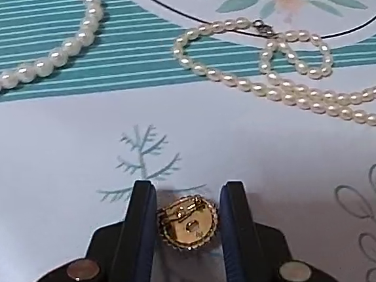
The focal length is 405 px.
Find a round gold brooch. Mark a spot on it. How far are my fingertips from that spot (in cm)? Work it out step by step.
Where the fingertips would meet: pixel (179, 199), depth ≈ 13.1 cm
Round gold brooch: pixel (187, 226), depth ≈ 12.3 cm
Ahead = object depth − fingertip depth = 12.3 − 13.1 = -0.8 cm
Right of the fingertips ≈ 0.2 cm
Down from the fingertips ≈ 0.7 cm
Distance = √(ahead² + right² + down²) = √((-0.8)² + 0.2² + 0.7²) = 1.1 cm
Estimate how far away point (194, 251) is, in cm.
12.4
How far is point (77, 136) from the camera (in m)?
0.143
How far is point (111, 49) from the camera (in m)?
0.167
